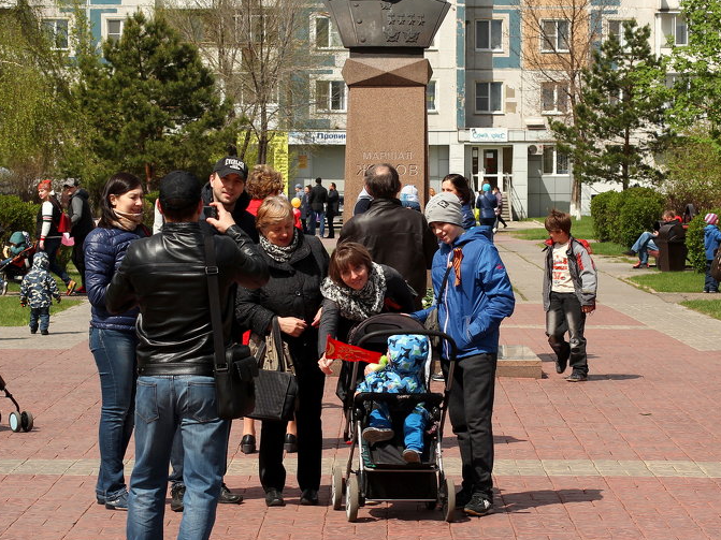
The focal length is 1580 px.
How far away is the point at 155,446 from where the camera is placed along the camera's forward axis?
20.8 ft

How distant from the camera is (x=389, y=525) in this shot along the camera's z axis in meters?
8.05

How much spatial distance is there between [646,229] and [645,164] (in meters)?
22.4

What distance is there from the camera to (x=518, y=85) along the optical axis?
68.1 meters

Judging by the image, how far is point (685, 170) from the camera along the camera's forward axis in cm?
4448

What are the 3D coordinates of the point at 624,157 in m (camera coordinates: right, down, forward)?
(9.82, -4.19, 58.45)

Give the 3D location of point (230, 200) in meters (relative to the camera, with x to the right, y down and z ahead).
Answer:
(-0.71, -0.38, 8.65)

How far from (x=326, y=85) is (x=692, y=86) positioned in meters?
27.6

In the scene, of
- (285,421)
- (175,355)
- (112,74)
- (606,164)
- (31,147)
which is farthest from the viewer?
(606,164)

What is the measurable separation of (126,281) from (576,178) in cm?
5596

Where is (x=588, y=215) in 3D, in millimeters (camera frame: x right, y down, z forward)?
(9845, -2368, 68037)

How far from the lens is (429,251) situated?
10.5 metres

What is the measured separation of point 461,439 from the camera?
27.5ft

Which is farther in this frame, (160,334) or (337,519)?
(337,519)

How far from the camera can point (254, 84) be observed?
57.9 meters

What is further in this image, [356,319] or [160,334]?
[356,319]

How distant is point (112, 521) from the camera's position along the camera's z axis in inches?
317

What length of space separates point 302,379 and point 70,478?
5.73 feet

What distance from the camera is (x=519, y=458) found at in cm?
987

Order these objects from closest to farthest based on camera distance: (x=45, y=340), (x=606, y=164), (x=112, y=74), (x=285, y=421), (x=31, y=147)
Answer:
(x=285, y=421)
(x=45, y=340)
(x=31, y=147)
(x=112, y=74)
(x=606, y=164)

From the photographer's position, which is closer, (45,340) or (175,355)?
(175,355)

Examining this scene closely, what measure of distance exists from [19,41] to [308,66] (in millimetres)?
22491

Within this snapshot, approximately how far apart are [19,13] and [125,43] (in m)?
6.20
